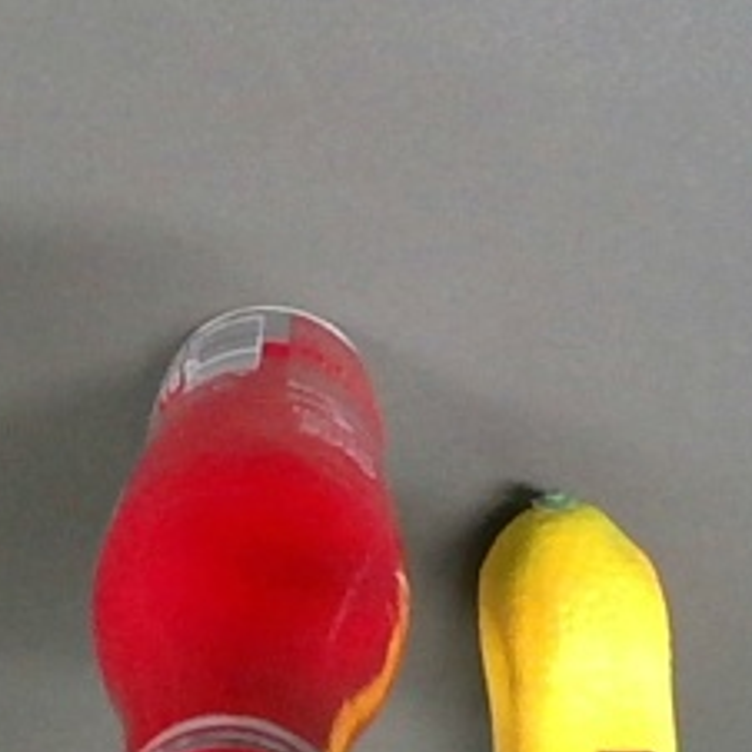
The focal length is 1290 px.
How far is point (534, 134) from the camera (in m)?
0.29
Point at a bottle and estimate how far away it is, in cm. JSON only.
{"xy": [254, 567], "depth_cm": 17.7}
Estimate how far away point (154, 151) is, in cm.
29.0
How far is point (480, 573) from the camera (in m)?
0.31
